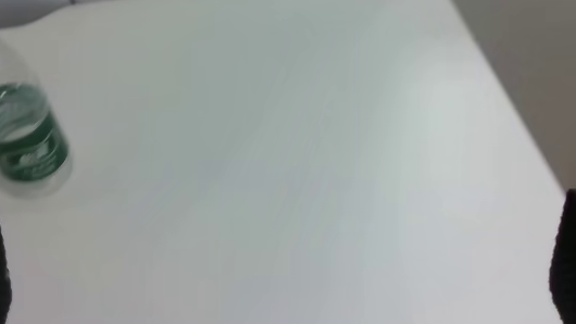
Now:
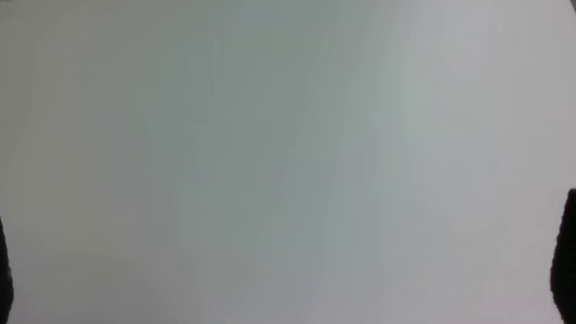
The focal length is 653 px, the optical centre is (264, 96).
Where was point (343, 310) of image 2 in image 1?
out of view
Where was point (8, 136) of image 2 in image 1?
out of view
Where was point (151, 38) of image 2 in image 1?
[175, 216]
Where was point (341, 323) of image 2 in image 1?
out of view
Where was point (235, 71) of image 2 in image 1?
[250, 240]
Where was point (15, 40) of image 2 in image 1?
[58, 233]
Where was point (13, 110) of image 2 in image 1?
[62, 300]
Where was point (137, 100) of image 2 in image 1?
[168, 278]
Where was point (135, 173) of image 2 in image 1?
out of view
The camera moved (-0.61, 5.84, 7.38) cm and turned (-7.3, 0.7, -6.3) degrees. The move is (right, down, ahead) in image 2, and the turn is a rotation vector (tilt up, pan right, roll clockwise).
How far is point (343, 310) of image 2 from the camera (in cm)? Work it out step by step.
In image 1: out of view, so can't triangulate
Estimated depth ≈ 33.5 cm
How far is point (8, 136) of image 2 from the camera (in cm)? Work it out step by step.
In image 1: out of view, so can't triangulate
Estimated depth ≈ 39.3 cm
